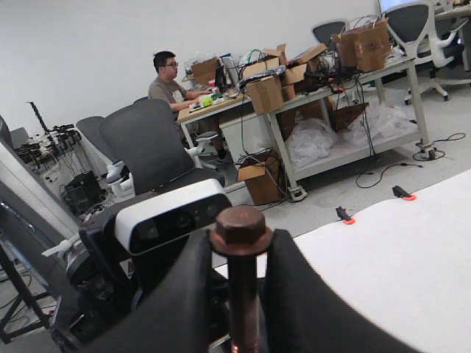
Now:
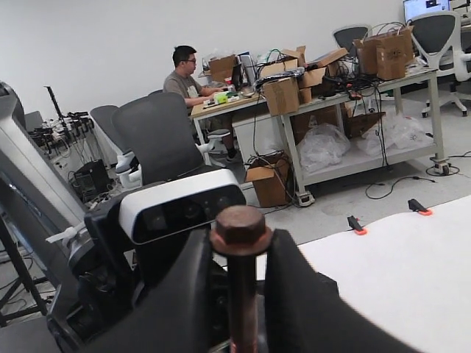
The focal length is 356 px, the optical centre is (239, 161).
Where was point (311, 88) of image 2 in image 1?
[294, 85]
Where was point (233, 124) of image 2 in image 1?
[221, 126]
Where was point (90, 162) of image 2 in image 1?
[80, 175]
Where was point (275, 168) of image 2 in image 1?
[266, 165]
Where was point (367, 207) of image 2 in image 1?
[358, 197]
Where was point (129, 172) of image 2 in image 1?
[121, 181]
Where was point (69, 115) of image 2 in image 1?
[55, 128]
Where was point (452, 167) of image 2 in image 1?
[437, 151]
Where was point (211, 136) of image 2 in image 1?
[200, 139]
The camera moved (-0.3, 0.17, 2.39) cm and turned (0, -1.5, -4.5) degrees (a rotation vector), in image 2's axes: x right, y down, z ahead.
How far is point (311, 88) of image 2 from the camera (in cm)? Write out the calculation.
In image 1: (294, 85)
Lens distortion: small
Without the rotation = (294, 85) rotated by (0, 1.5, 4.5) degrees = (309, 90)
Shift in x = 309 - 311 = -2 px, too small to triangulate
Estimated depth ~ 265.7 cm
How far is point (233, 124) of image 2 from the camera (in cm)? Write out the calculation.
In image 1: (221, 126)
Lens distortion: small
Without the rotation = (221, 126) rotated by (0, 1.5, 4.5) degrees = (233, 125)
Shift in y = 125 - 124 = 1 px, too small to triangulate
Estimated depth ~ 314.2 cm
